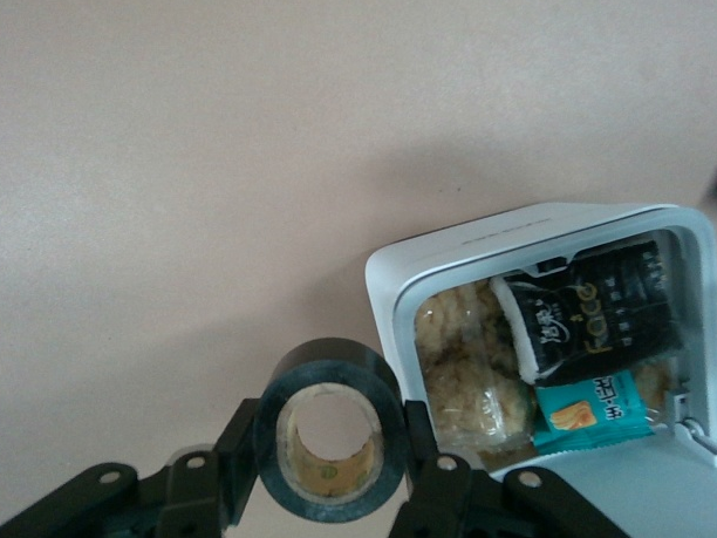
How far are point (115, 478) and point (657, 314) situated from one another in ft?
0.692

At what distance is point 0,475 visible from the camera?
29.9 centimetres

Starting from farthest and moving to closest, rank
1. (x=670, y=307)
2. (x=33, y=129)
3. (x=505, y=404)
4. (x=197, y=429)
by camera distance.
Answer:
(x=197, y=429), (x=33, y=129), (x=505, y=404), (x=670, y=307)

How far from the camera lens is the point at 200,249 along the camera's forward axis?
290 millimetres

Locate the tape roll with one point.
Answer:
(329,429)

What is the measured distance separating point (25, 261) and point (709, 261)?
1.205ft

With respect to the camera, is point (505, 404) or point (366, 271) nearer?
point (505, 404)

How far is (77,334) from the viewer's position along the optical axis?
0.290 metres

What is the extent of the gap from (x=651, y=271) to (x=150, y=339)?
0.939 feet

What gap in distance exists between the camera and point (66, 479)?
12.04 inches

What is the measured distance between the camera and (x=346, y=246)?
0.302 m

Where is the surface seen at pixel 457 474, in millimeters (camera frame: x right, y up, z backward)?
(24, -51, -111)

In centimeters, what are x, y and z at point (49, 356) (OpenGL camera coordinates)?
(-19.9, -5.7, -29.0)

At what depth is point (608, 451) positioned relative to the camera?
0.772 ft

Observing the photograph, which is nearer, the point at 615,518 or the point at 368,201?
the point at 615,518

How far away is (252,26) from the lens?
0.887 ft

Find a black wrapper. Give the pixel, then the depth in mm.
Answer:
(596, 314), 195 mm

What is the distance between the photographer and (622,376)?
22.5 cm

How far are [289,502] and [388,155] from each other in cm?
21.5
